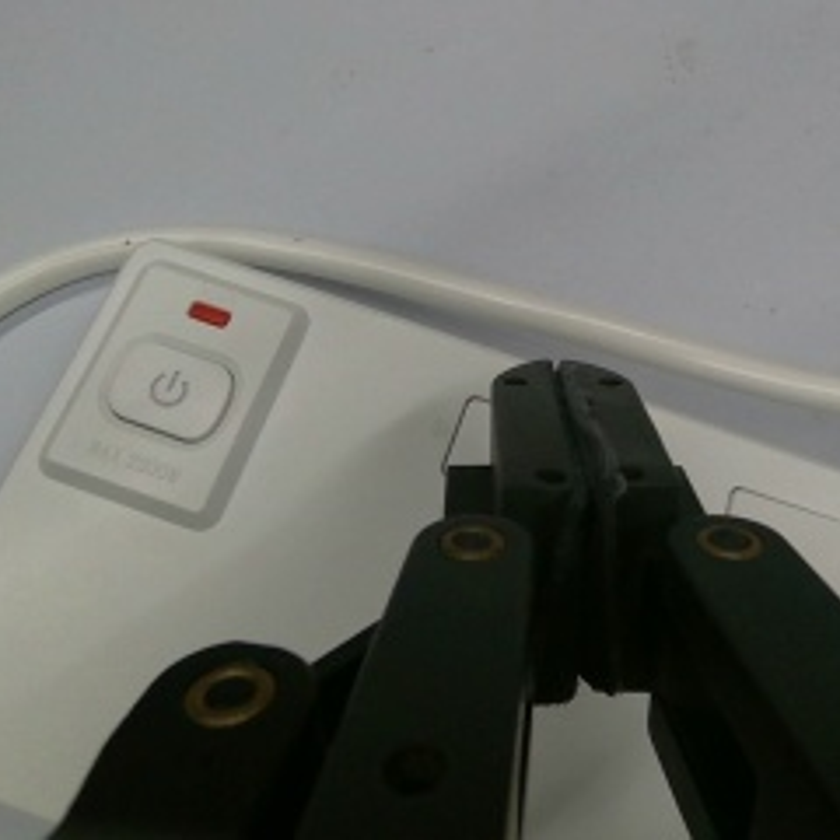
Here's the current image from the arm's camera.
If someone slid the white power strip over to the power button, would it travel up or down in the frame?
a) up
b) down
a) up
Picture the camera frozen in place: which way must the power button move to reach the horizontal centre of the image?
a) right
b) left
a) right
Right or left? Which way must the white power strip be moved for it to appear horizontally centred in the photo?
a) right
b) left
a) right
